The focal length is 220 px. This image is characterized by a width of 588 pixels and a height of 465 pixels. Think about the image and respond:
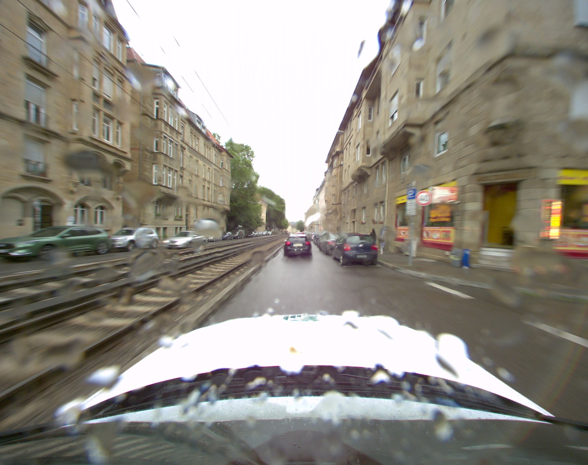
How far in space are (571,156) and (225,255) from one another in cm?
1562

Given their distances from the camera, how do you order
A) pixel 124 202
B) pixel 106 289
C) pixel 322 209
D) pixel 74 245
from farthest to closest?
pixel 322 209, pixel 124 202, pixel 74 245, pixel 106 289

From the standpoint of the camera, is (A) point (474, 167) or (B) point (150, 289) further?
(A) point (474, 167)

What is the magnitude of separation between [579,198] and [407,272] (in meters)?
13.0

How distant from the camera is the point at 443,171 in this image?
1027cm

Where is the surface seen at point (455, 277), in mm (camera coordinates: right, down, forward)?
(4653, 1343, 6509)

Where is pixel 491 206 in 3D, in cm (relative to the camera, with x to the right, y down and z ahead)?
(1098, -136, 1247)

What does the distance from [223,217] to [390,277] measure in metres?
44.5

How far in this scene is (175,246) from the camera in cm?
1664

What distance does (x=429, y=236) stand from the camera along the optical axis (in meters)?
11.6

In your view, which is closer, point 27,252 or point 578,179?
point 578,179

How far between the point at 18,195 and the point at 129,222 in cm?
1032

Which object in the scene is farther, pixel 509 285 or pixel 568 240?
pixel 568 240

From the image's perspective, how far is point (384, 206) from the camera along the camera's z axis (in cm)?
1813

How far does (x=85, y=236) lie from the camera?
12006 mm

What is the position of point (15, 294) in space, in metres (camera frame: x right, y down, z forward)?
(-6.57, 1.46, 5.11)

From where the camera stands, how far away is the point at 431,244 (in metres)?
11.3

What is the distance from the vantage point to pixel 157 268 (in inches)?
337

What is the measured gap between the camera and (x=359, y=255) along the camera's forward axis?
31.4ft

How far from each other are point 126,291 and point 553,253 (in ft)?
43.4

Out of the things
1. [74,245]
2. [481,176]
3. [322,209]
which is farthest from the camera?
[322,209]

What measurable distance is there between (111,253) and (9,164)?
6.83 m

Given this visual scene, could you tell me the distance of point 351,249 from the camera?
9733mm
